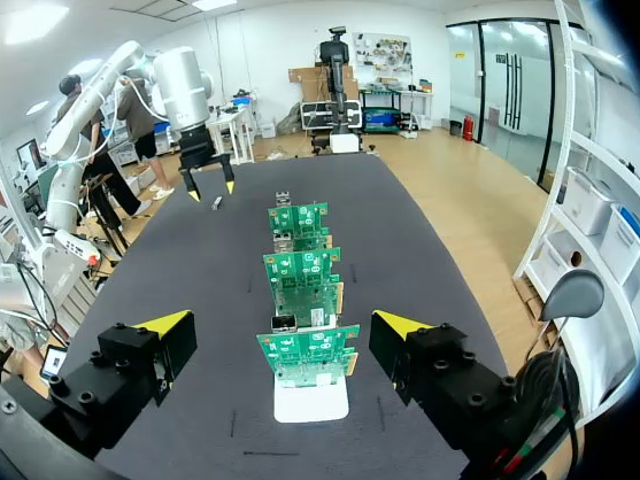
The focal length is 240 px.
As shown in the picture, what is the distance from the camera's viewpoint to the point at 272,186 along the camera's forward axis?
2.065 ft

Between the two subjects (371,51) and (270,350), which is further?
(371,51)

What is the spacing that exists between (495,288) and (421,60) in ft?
12.564

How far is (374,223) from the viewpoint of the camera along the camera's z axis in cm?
47.4

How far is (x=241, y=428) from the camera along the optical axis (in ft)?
0.629

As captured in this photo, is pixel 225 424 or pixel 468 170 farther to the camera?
pixel 468 170

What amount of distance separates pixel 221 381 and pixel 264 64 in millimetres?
3946

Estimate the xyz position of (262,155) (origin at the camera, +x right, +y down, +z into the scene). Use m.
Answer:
(-0.694, -1.044, 2.808)

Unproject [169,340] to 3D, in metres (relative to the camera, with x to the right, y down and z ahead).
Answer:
(-0.054, 0.038, 0.071)

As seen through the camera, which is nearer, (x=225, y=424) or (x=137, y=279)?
(x=225, y=424)

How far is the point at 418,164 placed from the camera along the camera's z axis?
252.1cm

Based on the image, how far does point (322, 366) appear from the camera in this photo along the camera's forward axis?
0.176 m

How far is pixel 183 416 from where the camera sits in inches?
7.57

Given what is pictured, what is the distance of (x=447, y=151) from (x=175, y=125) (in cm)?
339.0

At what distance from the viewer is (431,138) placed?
131.49 inches

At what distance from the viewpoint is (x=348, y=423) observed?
0.200 meters

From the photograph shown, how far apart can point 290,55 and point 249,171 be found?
3327 millimetres

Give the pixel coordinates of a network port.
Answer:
(282,323)
